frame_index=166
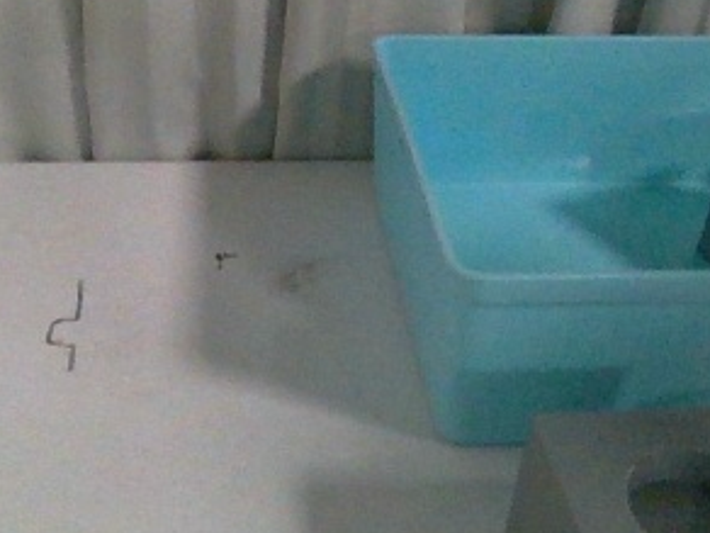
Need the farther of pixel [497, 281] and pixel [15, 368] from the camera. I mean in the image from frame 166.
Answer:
Pixel [15, 368].
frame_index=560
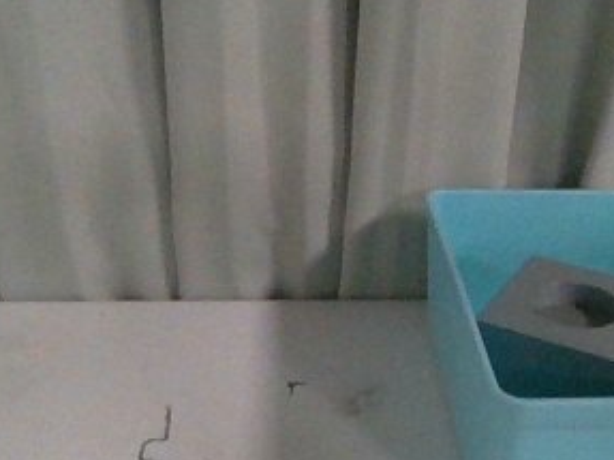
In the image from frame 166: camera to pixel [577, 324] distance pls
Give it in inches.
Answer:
16.0 in.
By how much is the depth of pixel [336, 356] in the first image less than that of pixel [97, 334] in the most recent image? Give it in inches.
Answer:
4.1 in.
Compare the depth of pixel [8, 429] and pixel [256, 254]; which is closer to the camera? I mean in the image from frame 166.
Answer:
Pixel [8, 429].
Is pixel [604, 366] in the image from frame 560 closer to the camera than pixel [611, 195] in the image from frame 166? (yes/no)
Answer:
Yes.
